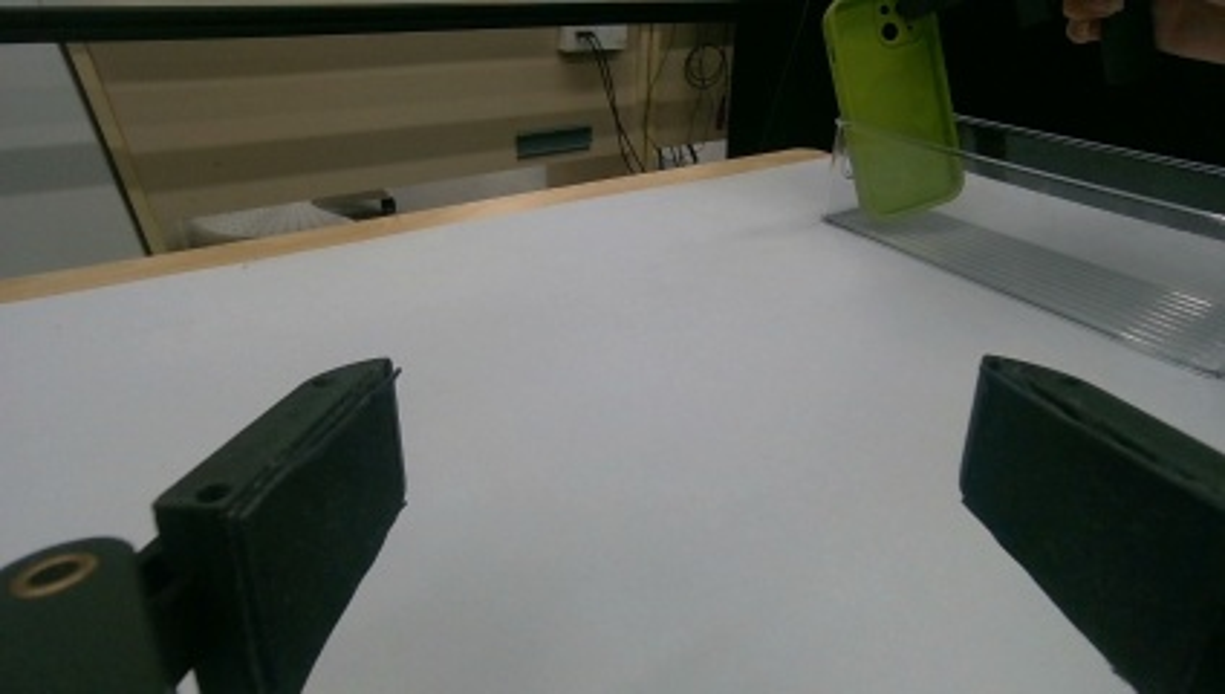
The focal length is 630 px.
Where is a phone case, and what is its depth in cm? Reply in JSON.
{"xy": [885, 56], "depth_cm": 44.0}
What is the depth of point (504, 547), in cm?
20.7
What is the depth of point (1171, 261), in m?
0.318
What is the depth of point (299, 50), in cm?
122.5
